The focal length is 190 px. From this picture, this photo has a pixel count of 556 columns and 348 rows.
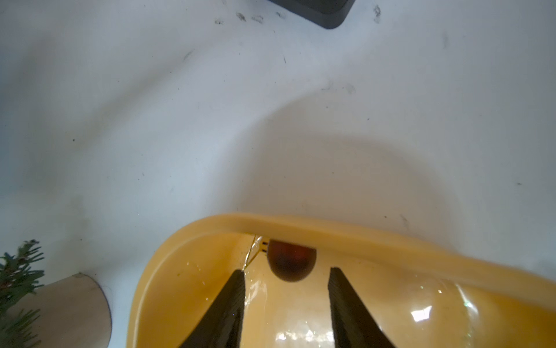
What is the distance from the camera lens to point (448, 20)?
0.105 meters

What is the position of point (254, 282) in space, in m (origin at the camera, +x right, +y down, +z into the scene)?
(-0.018, 0.069, 0.129)

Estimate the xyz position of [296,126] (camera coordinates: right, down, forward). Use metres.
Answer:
(0.009, -0.027, 0.127)

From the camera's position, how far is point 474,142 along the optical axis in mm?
101

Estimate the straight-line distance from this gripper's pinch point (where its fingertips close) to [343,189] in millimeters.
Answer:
58

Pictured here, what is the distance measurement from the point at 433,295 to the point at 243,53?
0.589 feet

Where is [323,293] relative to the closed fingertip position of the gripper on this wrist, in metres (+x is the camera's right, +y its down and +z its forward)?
(0.024, 0.019, 0.023)

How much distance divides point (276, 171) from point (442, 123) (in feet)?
0.315

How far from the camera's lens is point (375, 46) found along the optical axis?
0.115m

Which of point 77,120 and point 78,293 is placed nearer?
point 78,293

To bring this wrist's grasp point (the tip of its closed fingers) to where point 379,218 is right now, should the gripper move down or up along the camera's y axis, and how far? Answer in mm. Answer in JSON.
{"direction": "up", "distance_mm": 25}

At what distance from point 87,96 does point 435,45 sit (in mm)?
285

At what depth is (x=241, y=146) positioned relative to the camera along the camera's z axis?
0.450 ft

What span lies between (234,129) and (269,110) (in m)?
0.029

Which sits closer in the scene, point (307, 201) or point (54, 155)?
point (307, 201)

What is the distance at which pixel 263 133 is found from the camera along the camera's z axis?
13.3 cm

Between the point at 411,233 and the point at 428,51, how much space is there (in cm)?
9.3

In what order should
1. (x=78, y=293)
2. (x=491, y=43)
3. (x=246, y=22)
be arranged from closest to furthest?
1. (x=491, y=43)
2. (x=246, y=22)
3. (x=78, y=293)

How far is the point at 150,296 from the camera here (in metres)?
0.078

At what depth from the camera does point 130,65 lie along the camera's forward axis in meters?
0.172

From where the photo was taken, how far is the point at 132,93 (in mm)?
170

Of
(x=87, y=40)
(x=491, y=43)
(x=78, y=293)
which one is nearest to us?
(x=491, y=43)

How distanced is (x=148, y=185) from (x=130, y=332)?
0.109 m

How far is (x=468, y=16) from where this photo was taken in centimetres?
10.3

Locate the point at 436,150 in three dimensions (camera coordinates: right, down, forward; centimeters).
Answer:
(8.3, -1.0, 10.5)

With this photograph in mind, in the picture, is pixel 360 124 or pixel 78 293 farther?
pixel 78 293

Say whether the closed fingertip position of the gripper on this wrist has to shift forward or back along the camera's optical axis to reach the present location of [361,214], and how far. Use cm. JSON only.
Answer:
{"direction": "forward", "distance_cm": 1.8}
